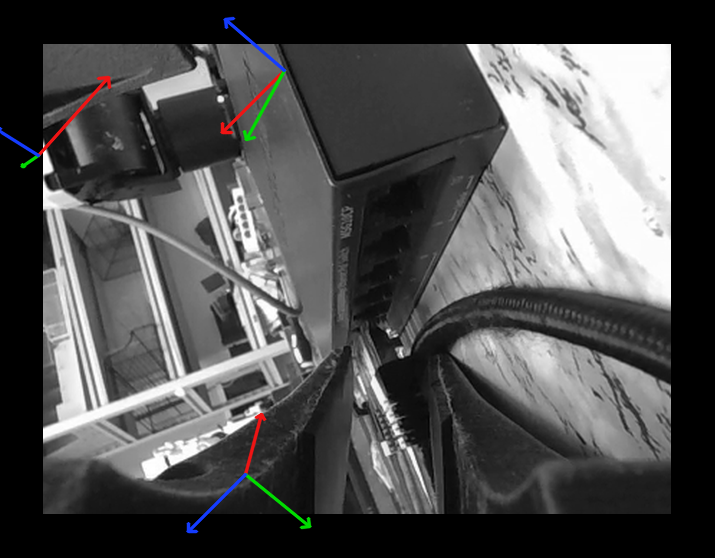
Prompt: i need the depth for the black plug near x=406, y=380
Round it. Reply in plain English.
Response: The camera is 6 in from the black plug near x=406, y=380.

